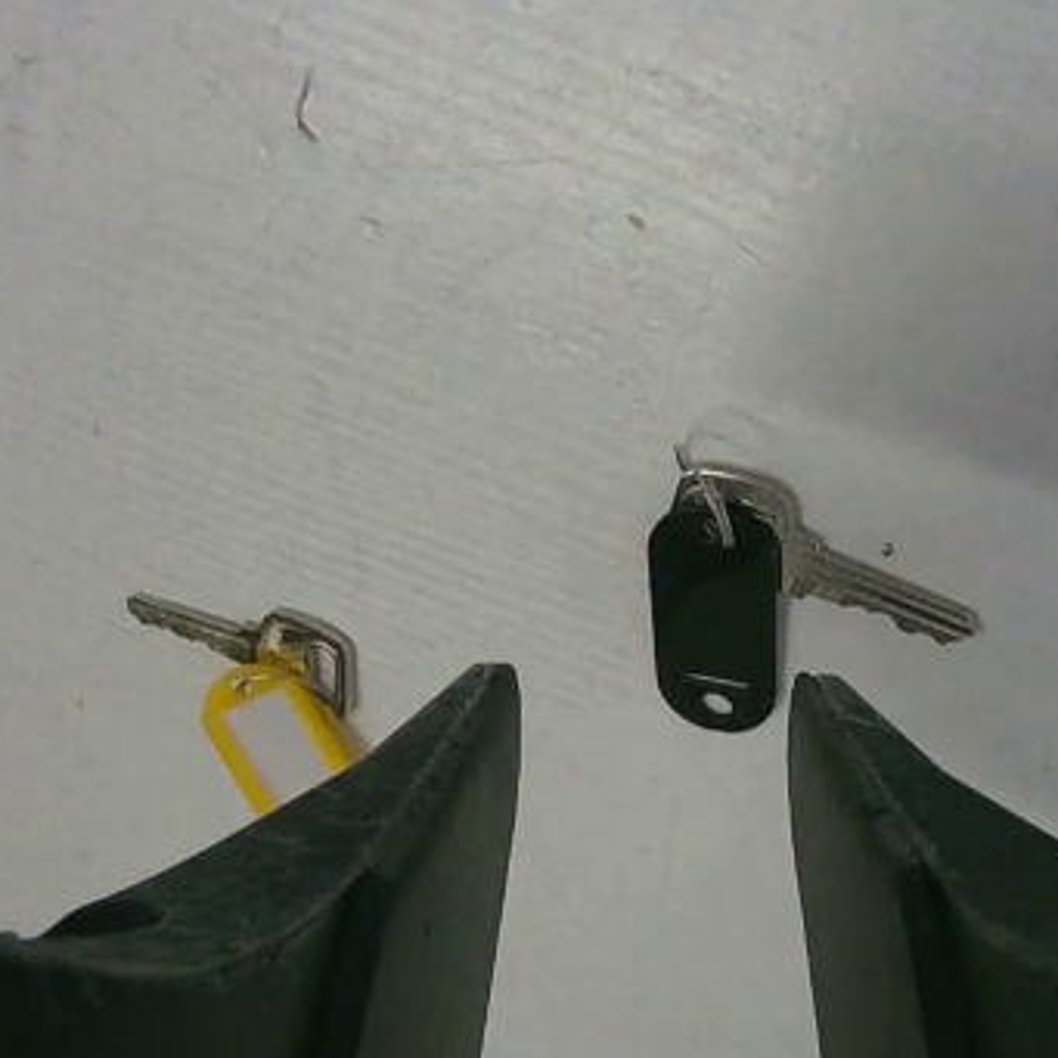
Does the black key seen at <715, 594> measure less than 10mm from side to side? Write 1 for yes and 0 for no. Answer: 0
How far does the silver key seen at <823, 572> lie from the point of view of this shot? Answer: Around 199mm.
